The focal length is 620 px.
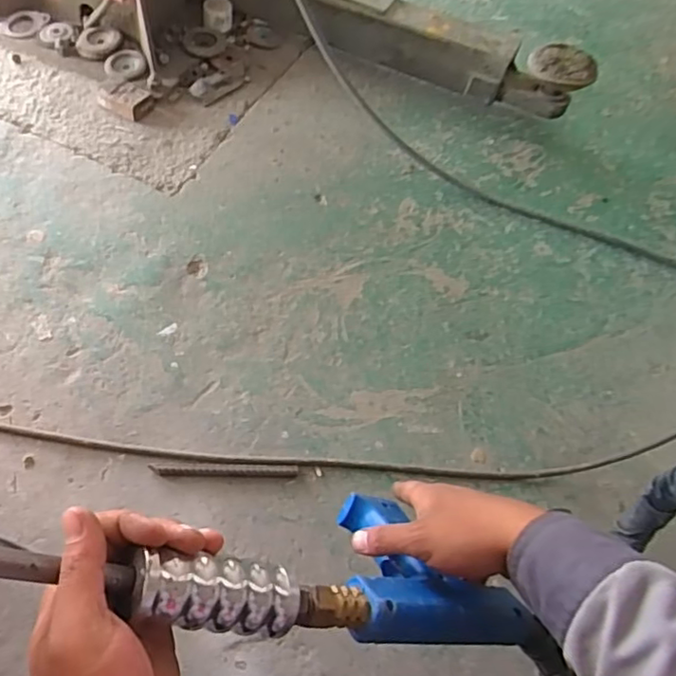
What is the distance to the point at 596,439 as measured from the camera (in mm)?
958

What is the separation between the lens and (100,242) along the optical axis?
1033mm

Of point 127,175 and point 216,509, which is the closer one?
point 216,509

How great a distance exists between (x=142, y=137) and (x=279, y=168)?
0.281 m

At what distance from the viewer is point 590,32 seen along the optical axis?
168.5 cm

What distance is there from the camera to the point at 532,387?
3.284 ft

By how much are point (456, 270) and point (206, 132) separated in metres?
0.569

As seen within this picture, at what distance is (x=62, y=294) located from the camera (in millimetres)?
965

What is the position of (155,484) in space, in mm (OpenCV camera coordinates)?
(-249, 199, 809)

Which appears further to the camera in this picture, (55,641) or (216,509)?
(216,509)

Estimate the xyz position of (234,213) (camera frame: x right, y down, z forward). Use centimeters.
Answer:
(-19.3, -22.7, 112.7)

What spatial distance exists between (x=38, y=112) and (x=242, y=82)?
42.9 centimetres

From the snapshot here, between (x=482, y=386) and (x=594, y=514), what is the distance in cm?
23.6

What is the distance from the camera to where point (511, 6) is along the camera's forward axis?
5.648ft

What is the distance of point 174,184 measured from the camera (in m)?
1.148

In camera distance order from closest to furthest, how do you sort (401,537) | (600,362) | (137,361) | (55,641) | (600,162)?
(55,641)
(401,537)
(137,361)
(600,362)
(600,162)

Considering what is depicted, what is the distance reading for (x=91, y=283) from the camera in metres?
0.983

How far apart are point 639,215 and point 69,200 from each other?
1089mm

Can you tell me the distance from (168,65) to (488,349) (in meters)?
0.899

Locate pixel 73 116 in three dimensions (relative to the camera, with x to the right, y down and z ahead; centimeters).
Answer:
(-53.5, -44.7, 120.6)

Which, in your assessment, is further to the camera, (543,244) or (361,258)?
(543,244)

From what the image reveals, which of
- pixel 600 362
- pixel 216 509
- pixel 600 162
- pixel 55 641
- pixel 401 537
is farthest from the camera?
pixel 600 162

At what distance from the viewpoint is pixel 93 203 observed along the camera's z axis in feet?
3.553
